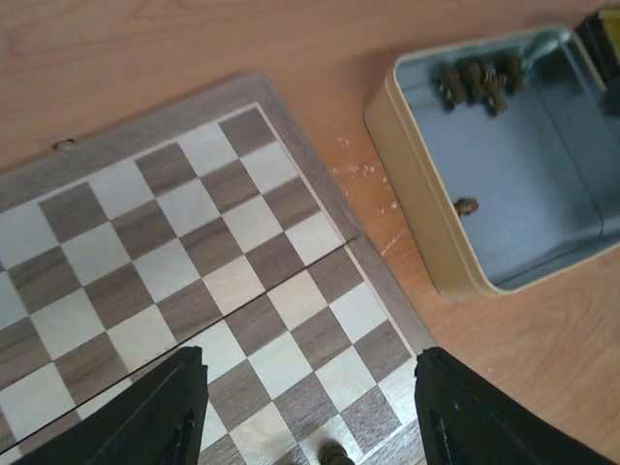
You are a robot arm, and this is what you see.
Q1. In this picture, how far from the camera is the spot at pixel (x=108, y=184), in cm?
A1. 24 cm

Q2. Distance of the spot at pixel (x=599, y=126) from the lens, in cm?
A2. 32 cm

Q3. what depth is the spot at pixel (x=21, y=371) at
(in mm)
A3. 205 mm

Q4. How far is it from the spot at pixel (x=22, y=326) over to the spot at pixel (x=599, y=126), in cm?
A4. 45 cm

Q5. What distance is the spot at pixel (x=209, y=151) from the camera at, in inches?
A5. 10 in

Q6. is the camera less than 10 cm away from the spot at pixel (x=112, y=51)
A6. no

